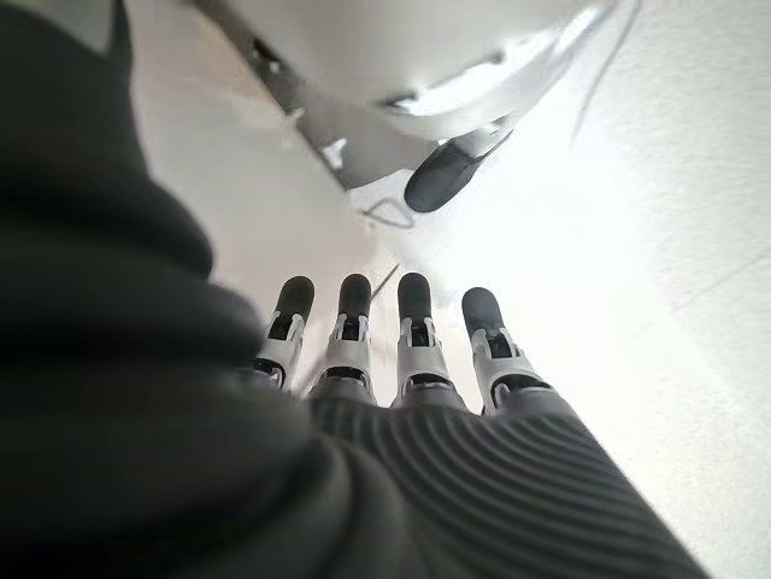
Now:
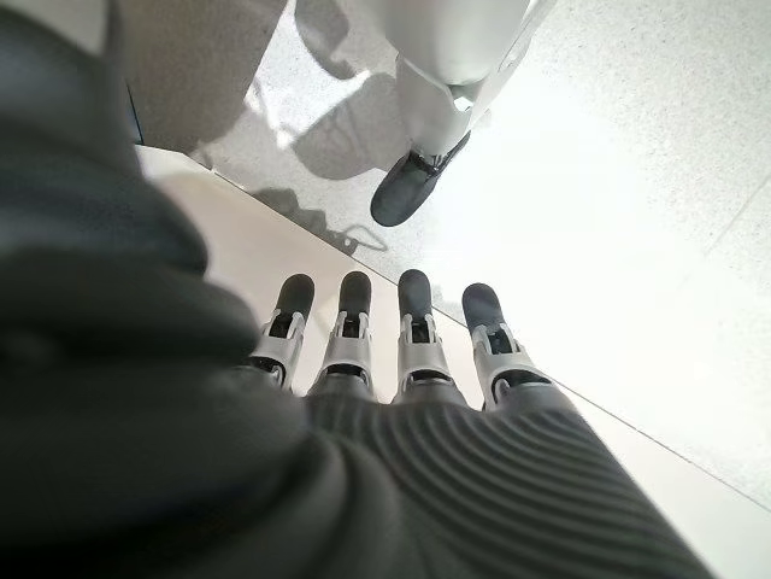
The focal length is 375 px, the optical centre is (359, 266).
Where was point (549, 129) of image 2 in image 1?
[577, 137]
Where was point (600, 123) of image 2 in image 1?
[626, 148]
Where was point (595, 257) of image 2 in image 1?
[572, 276]
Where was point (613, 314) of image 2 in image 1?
[567, 335]
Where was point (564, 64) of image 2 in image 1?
[614, 78]
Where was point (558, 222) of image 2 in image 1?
[550, 231]
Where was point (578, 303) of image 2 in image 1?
[540, 314]
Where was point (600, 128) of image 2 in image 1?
[624, 153]
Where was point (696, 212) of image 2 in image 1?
[682, 267]
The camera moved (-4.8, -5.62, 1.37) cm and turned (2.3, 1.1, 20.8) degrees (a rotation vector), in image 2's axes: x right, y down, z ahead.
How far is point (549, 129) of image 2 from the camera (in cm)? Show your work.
In image 1: (577, 137)
Lens distortion: small
Without the rotation = (577, 137) rotated by (-2.3, -1.1, -20.8) degrees = (509, 89)
Shift in x = 509 − 549 = -40 px
Pixels from centre = 509 − 359 = 150 px
Depth = (focal length × move right − pixels from centre × move ahead) / shift = (375 × (-4.8) − 150 × 1.37) / (-40) = (-1800 − 205.5) / (-40) = -2005.5 / (-40) = 50.1 cm
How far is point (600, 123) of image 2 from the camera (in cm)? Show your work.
In image 1: (626, 148)
Lens distortion: too large to triangulate
Estimated depth ≈ 48.8 cm
